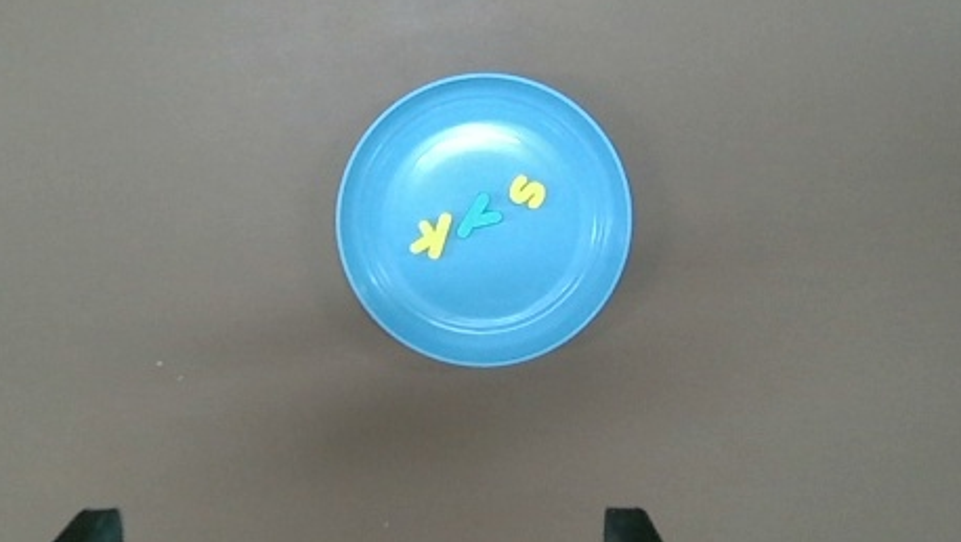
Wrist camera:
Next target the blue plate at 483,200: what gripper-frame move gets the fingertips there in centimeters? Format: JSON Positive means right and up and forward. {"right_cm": 5.5, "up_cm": 4.0, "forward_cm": 39.9}
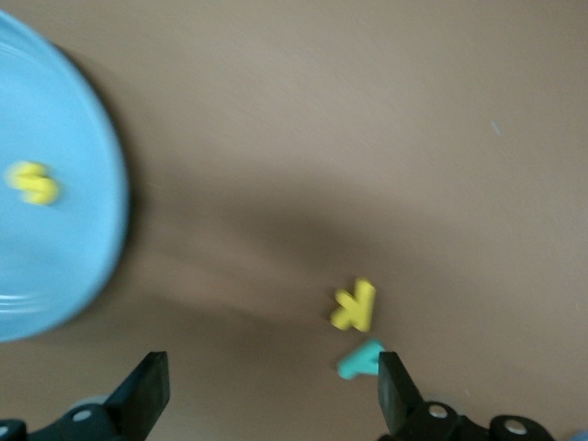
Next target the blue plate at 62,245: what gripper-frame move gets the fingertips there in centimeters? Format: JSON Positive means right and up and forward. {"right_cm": -13.9, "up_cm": 4.3, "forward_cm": 6.3}
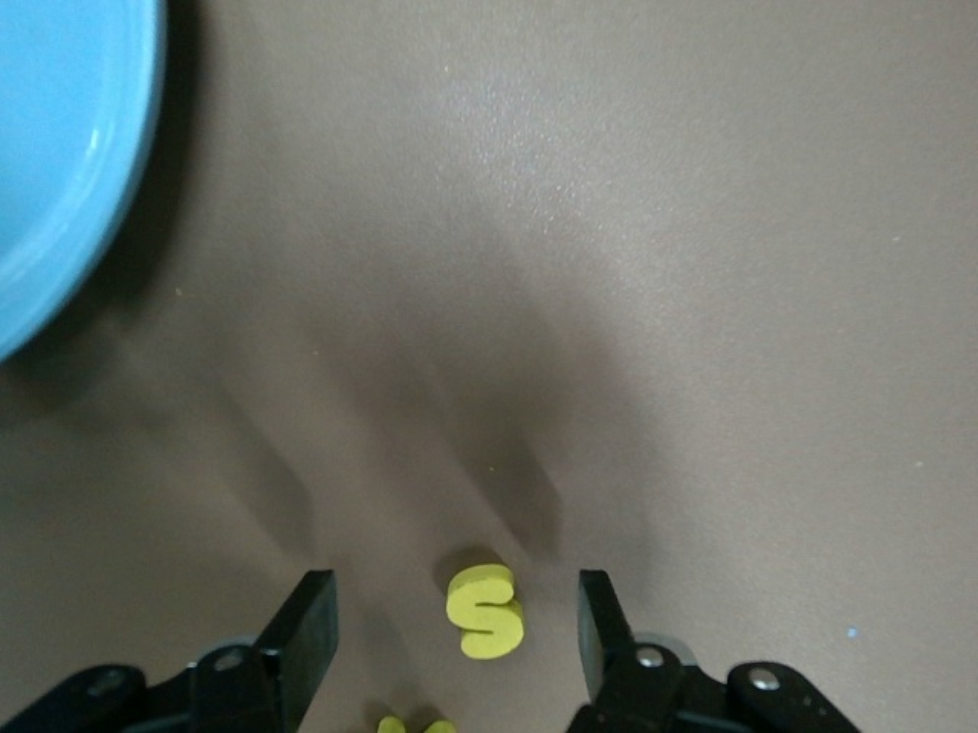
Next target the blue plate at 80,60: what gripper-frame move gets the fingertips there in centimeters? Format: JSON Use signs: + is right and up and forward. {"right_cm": -8.4, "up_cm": 13.6, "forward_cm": -1.8}
